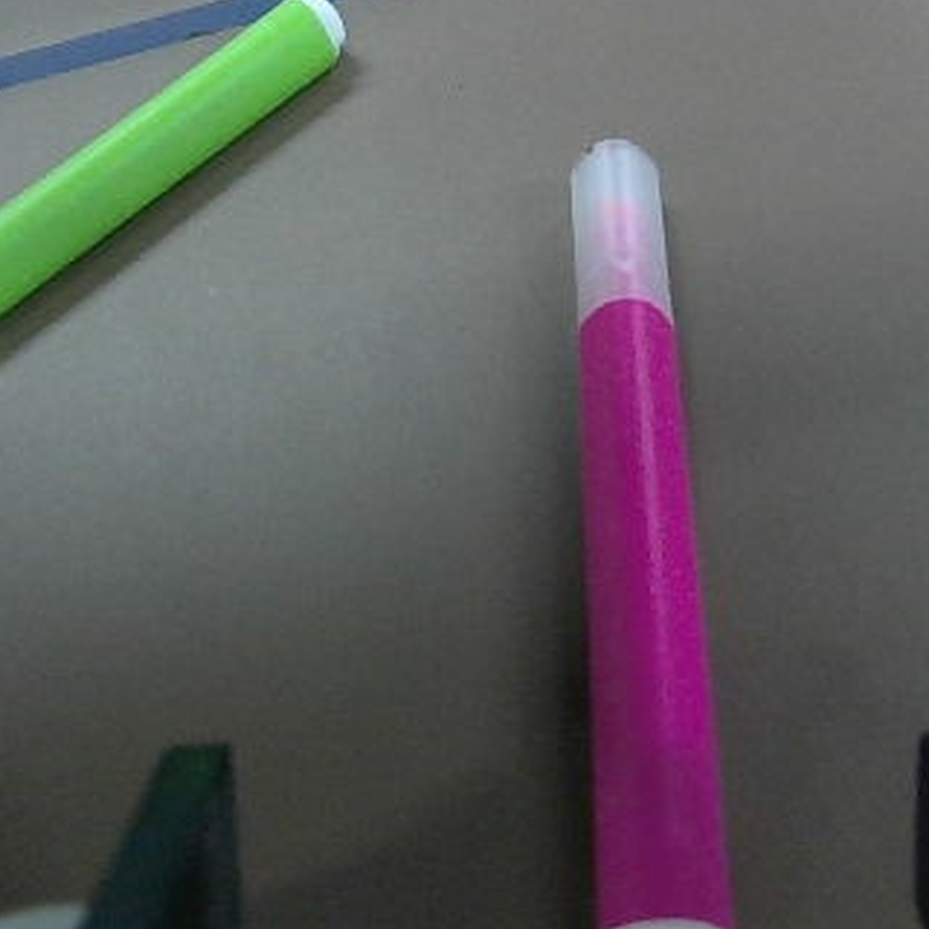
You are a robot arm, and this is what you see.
**Fingertips: closer than 0.03m to the pink pen at (660, 866)?**
Yes.

